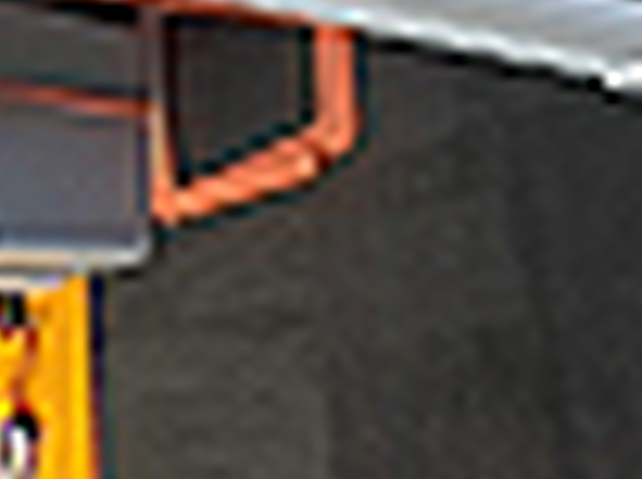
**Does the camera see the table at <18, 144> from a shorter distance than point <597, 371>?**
no

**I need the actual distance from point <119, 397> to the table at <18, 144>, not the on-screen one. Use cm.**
Straight line: 54.3 cm.

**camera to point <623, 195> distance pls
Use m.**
It's 1.352 m away.

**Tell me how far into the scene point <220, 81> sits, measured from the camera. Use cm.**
Looks like 191.5 cm.

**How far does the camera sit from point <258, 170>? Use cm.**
Looks like 181.5 cm.

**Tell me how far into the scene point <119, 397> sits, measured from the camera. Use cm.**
Approximately 206.3 cm.

